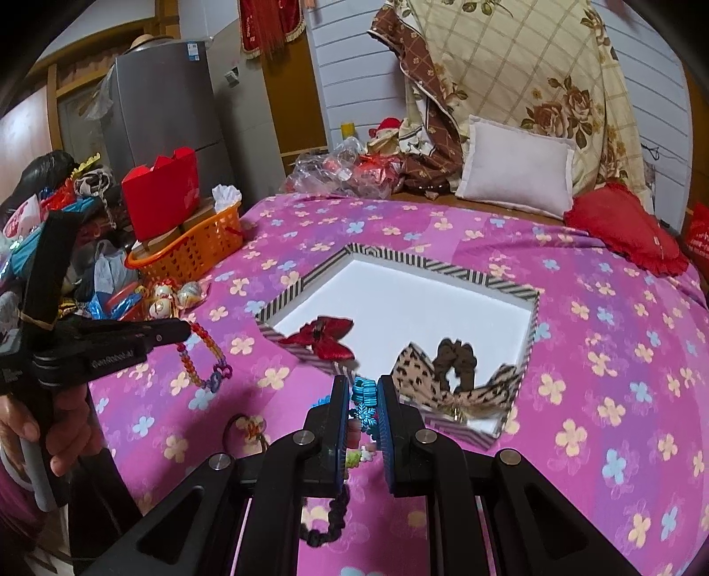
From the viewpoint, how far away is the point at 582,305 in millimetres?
327

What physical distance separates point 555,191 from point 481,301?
0.652 m

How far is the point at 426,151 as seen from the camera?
827 millimetres

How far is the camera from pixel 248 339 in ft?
1.261

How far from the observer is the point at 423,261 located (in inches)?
16.15

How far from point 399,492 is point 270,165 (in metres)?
1.757

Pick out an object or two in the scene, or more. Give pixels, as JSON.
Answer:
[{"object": "multicoloured bracelet", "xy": [366, 401]}]

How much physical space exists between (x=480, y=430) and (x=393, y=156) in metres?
1.011

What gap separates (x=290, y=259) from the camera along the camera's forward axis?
21.83 inches

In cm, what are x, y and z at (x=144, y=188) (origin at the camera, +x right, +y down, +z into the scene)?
(-44.3, -26.4, 39.4)

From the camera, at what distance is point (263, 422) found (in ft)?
0.891

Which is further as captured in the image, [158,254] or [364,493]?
[158,254]

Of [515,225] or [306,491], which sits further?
[515,225]

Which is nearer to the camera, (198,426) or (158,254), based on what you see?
(198,426)

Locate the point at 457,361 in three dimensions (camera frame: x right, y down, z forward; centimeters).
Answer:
(10.8, 5.1, 27.8)

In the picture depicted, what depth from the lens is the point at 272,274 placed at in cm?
52.2

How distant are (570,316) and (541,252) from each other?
0.190 metres

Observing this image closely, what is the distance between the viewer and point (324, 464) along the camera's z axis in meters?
0.067
